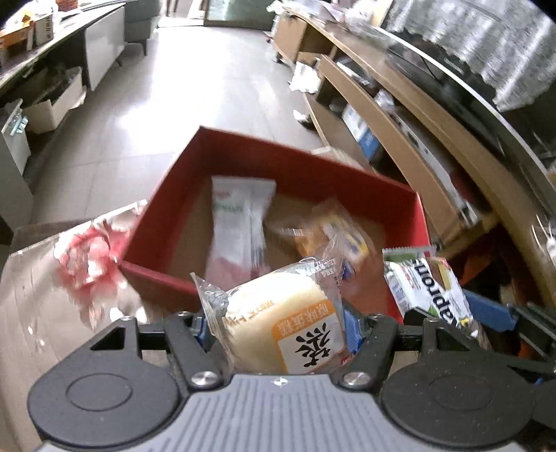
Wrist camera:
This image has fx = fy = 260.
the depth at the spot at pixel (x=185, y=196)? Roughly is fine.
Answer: 26 cm.
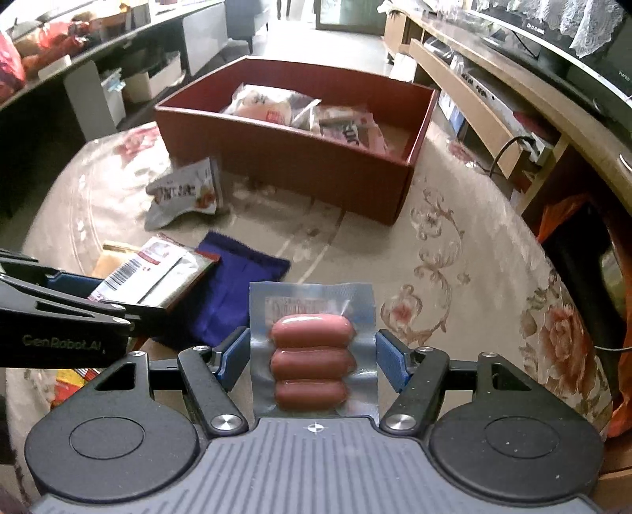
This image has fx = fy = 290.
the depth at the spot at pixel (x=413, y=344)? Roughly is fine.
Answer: 20 cm.
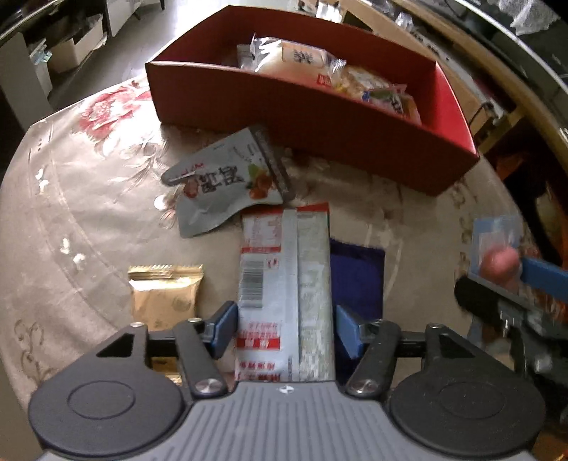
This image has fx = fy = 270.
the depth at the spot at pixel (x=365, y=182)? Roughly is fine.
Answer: 22 cm.
